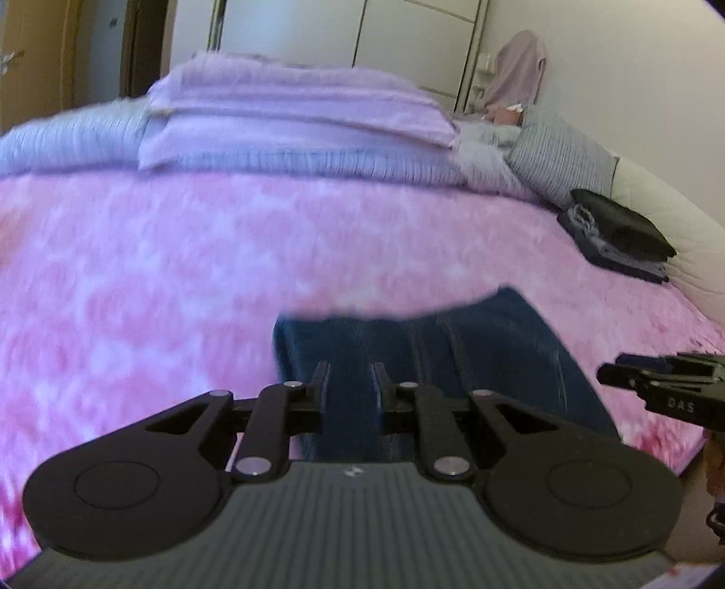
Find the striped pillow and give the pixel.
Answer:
[562,159]

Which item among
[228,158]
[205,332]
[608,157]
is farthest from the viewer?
[608,157]

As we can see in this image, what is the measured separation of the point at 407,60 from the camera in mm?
1837

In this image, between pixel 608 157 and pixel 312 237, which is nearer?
pixel 312 237

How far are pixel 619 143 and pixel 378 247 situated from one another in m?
1.334

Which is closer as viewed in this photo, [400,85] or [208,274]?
[208,274]

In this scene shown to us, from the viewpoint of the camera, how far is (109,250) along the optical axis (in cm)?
39.7

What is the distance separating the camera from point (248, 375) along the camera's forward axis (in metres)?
0.279

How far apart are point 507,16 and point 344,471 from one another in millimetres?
2489

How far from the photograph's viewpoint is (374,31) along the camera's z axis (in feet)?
5.580

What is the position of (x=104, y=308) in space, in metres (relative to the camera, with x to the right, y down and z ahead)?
(-0.275, 0.019, 0.308)

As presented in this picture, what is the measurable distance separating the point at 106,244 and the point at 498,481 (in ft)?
1.755

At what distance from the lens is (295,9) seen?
154.5 centimetres

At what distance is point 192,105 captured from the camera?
1.960 ft

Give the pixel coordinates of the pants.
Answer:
(453, 354)

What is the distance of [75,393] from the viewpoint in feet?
0.706

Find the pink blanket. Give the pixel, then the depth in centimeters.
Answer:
(159, 281), 36.5 centimeters

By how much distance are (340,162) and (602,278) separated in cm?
63.7

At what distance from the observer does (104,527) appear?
36 millimetres

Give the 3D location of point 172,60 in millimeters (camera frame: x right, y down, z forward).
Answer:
(-1069, -1364, 1486)
